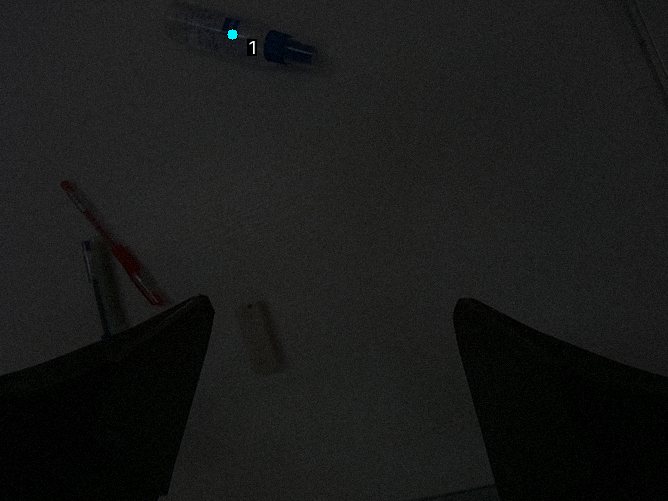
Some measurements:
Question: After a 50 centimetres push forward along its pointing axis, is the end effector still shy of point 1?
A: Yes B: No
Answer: B: No

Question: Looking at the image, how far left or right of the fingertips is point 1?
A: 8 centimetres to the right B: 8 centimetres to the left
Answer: B: 8 centimetres to the left

